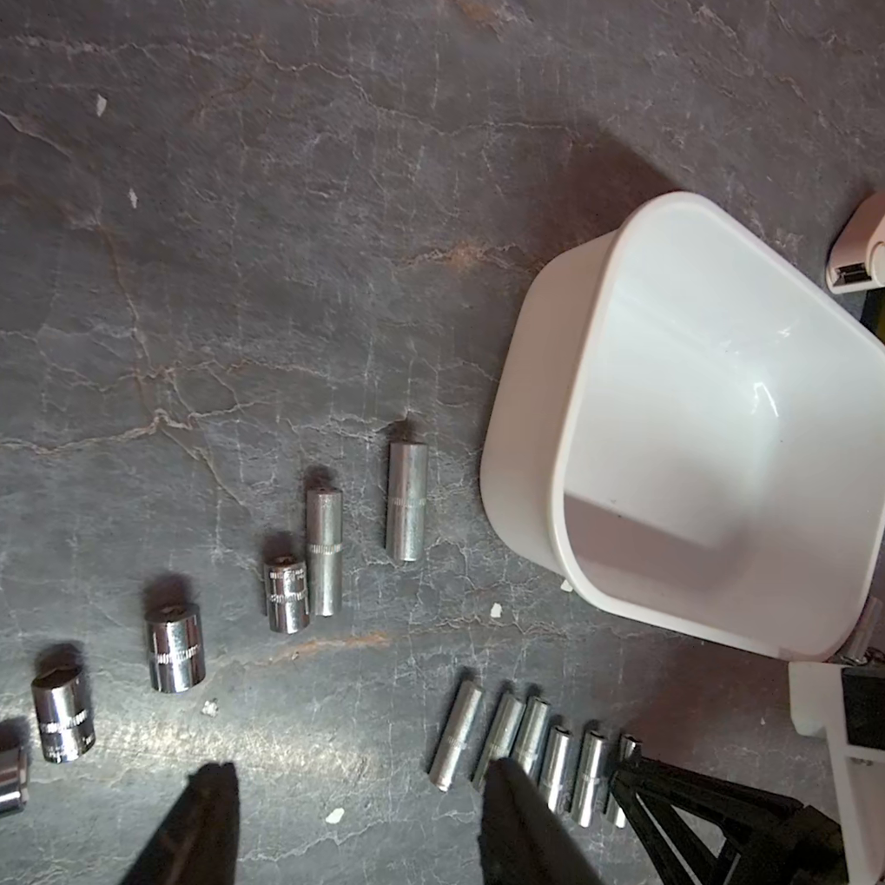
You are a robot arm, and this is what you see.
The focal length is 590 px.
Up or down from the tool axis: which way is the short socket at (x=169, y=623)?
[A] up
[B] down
B
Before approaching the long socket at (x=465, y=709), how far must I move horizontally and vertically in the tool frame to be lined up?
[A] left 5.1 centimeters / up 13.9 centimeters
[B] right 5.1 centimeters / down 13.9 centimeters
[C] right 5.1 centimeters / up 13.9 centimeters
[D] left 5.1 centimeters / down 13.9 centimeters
B
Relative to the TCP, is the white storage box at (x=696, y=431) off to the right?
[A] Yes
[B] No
A
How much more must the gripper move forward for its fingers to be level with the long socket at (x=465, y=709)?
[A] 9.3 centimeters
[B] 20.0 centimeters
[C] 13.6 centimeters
C
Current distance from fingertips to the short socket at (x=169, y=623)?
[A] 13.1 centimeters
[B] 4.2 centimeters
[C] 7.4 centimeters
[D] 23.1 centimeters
A
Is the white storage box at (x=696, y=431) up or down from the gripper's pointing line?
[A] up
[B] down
B
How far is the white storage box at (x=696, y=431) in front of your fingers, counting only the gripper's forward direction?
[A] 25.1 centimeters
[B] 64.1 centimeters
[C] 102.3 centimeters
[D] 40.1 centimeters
A
